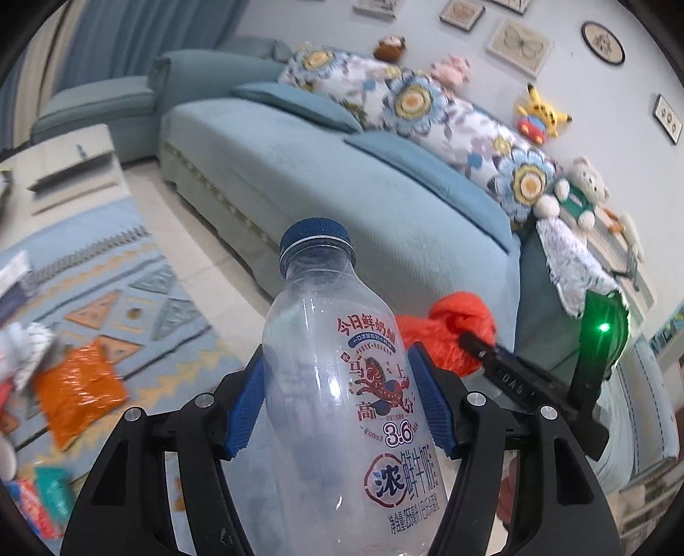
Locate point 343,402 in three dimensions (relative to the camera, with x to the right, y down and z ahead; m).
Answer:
(0.000, 0.041, 0.084)

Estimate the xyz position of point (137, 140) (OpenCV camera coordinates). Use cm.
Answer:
(-105.9, -73.1, 89.6)

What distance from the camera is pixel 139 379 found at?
186mm

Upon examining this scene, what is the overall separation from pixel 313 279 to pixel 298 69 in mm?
1422

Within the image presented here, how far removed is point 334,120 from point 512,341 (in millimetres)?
948

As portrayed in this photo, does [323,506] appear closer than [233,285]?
Yes

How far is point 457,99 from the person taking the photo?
0.819 metres

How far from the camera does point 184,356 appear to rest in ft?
0.742

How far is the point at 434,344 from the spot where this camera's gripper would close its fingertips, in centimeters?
14.4

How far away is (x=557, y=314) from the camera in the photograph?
1.374ft

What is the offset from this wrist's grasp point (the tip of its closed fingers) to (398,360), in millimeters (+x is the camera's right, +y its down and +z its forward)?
(23, -3, -30)

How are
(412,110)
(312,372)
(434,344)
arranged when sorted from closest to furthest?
(312,372) < (434,344) < (412,110)

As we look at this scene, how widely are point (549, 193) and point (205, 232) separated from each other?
141.1 cm

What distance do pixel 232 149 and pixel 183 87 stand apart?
654mm

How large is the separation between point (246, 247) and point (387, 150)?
0.575 m

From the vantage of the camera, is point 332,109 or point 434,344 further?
point 332,109

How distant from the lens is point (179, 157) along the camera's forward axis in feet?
2.774

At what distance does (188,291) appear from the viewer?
0.720 m

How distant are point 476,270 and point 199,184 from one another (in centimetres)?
94.0

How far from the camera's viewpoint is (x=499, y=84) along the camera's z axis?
82.0 centimetres

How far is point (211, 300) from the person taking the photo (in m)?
0.738

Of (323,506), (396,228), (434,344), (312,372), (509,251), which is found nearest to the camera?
(323,506)

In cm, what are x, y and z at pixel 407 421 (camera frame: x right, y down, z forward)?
(2.3, 5.0, 8.3)

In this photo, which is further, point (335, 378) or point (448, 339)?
point (448, 339)

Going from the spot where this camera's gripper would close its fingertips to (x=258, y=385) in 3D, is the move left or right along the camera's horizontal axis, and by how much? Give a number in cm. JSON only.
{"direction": "left", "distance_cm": 3.3}

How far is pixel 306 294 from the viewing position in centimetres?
11.8

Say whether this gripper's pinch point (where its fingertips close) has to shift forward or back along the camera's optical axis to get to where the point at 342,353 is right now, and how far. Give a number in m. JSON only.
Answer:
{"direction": "back", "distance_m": 0.034}
